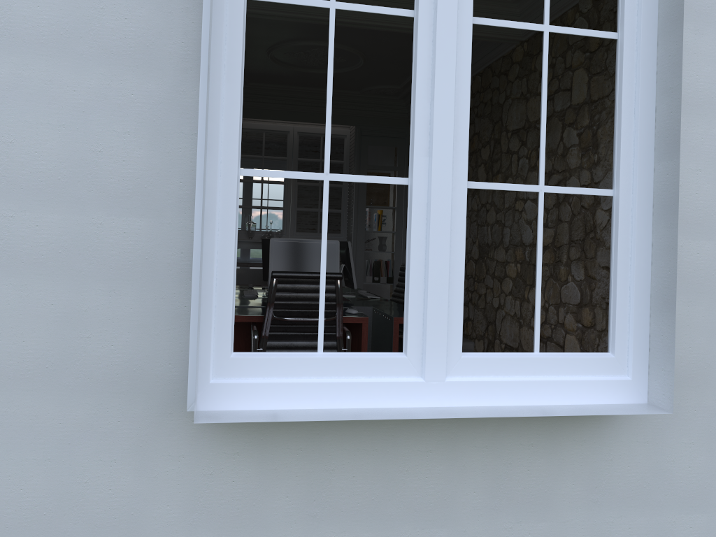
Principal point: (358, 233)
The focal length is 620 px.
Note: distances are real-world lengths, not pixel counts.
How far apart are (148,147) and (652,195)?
1689mm

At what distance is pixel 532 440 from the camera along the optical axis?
218 centimetres

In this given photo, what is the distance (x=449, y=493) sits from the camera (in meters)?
2.12

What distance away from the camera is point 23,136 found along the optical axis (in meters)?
1.88

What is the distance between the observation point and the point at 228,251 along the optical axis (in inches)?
73.7

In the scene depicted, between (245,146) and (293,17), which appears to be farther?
(245,146)

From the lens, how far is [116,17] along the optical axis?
1933mm

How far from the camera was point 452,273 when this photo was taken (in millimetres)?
2008

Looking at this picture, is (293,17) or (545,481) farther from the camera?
(293,17)

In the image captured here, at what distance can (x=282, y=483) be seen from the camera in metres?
2.02

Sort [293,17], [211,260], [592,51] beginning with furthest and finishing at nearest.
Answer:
[293,17], [592,51], [211,260]

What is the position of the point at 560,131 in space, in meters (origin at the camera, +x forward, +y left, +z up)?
(4.11, -1.34, 0.68)

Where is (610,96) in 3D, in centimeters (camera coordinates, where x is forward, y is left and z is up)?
(356, -145, 79)

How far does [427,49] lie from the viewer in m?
2.00

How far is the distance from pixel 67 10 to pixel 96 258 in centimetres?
77

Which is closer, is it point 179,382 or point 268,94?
point 179,382

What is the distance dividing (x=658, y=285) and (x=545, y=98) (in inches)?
29.1

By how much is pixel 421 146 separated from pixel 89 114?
104cm

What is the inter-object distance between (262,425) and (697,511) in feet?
5.43

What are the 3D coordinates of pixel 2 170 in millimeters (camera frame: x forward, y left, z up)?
(1866, 1071, 192)

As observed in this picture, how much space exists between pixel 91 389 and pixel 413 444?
1056mm

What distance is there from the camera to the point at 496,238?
506 cm

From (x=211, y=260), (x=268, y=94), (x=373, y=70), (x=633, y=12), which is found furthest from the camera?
(x=268, y=94)
